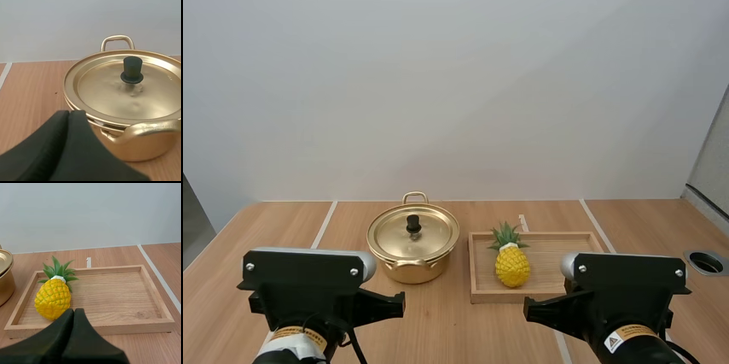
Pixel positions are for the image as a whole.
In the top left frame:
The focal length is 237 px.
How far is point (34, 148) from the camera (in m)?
0.081
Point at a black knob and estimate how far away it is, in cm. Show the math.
Pixel: (131, 70)
Endpoints: (132, 56), (132, 83)
Size in the image = 83 - 56 = 27 px
True size: about 3.3 cm
Distance = focal length * true size / size in the image = 237 * 3.3 / 27 = 29.0 cm
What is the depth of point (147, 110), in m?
0.247
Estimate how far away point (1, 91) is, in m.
0.406
